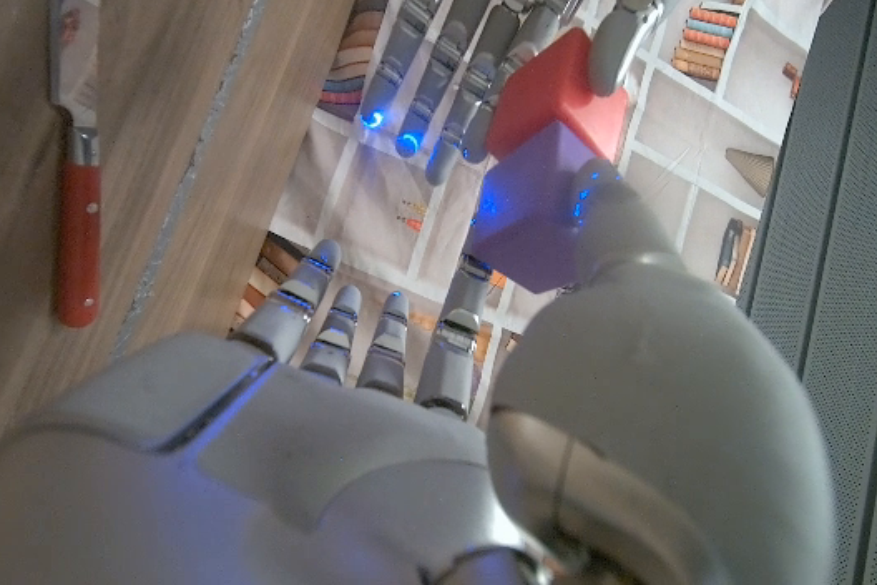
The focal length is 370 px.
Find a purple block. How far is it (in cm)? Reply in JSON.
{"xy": [525, 218], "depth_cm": 12.7}
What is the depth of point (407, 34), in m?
0.200
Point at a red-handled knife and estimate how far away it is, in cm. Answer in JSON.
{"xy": [78, 201], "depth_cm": 17.5}
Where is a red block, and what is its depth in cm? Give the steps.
Position in the image: (547, 93)
Edge pixels: (503, 93), (627, 95)
Span in the image = sqrt((627 - 503)^2 + (95 - 93)^2) = 124 px
Physical span: about 5.3 cm
Depth = focal length * physical span / span in the image = 370 * 5.3 / 124 = 15.8 cm
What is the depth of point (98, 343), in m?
0.239
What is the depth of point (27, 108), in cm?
14.6
